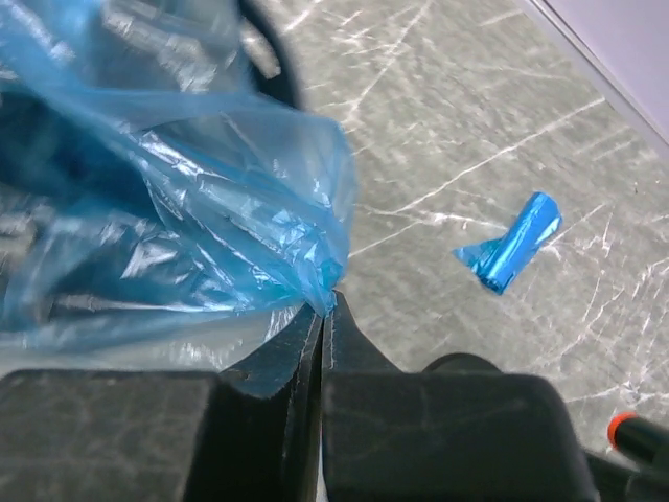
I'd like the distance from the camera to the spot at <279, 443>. around 5.6 cm
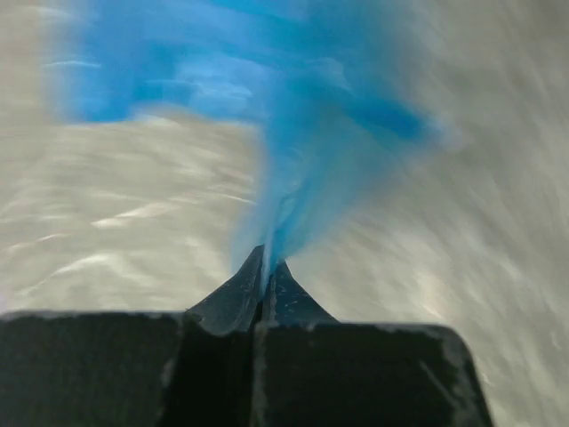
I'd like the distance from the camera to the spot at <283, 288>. around 9.9 cm
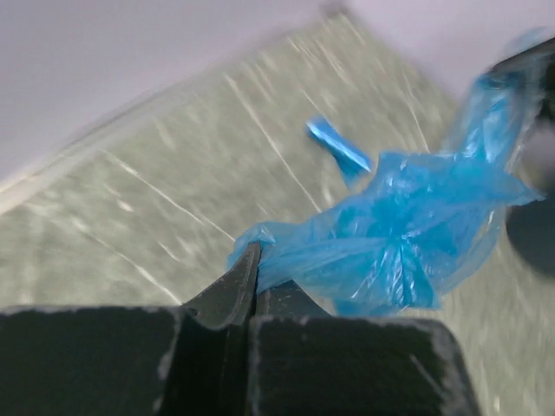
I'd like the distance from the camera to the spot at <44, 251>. around 42.5 cm
